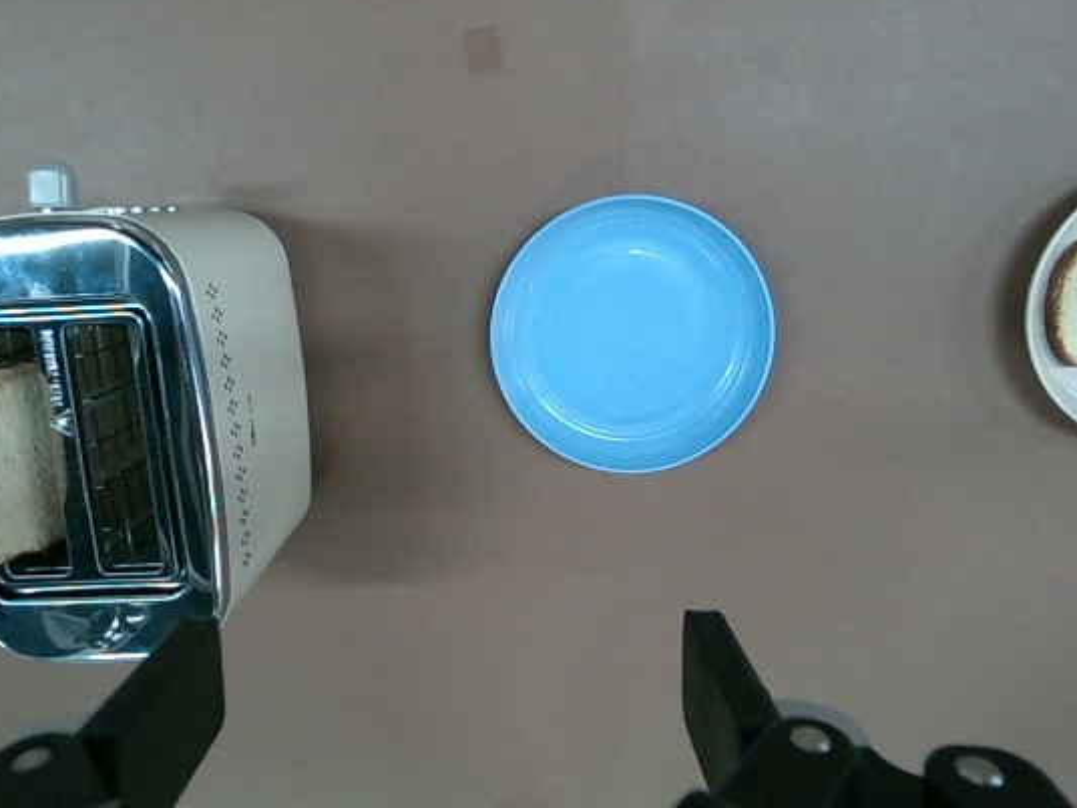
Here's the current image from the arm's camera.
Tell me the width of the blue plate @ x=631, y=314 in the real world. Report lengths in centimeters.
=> 19.8
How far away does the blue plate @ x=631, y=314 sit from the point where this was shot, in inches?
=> 21.9
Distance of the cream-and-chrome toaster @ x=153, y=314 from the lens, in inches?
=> 15.5
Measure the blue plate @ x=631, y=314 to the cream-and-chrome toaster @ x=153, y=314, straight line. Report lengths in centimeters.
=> 31.4
